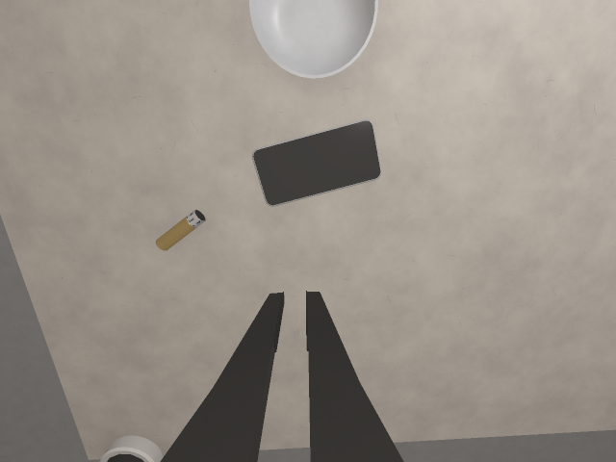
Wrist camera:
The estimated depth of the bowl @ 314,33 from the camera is 25.8 centimeters.
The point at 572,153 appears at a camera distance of 29.9 centimeters.
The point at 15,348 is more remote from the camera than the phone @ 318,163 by 77.8 centimeters.
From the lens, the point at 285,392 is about 37.8 centimeters away.
